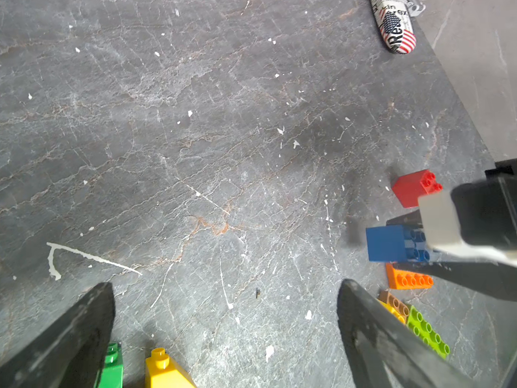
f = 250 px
Operator: If this photo were rotated a quarter turn clockwise, would the red cube at pixel (417, 184) end up below or above the green brick at pixel (112, 375)?
Robot: below
Operator: If an outpainting tool extended the scene outward past the red cube at pixel (417, 184), away from the green brick at pixel (112, 375), which border would grow, right or left?
Robot: right
Operator: Flicking between left and right images of a stereo camera here, which would appear to jump more: the red cube at pixel (417, 184) or the green brick at pixel (112, 375)?
Robot: the green brick
